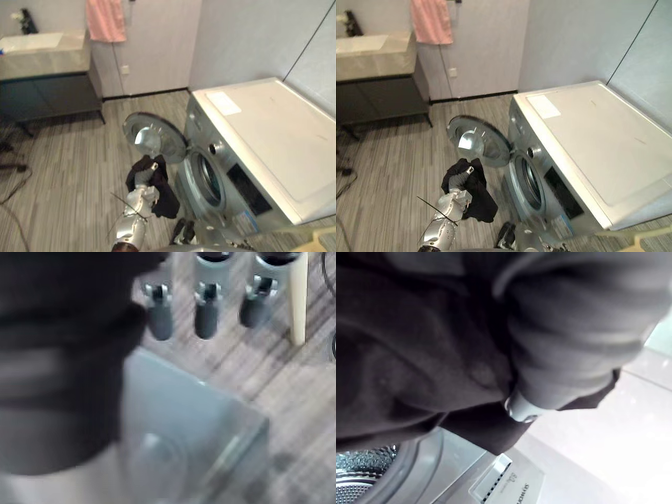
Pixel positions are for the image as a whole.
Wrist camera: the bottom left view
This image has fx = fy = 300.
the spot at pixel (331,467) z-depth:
50.7 centimeters
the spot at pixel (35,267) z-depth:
4.2 centimeters
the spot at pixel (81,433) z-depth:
7.3 centimeters
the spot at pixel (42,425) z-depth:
6.9 centimeters
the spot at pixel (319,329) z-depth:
53.5 centimeters
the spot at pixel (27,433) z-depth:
7.1 centimeters
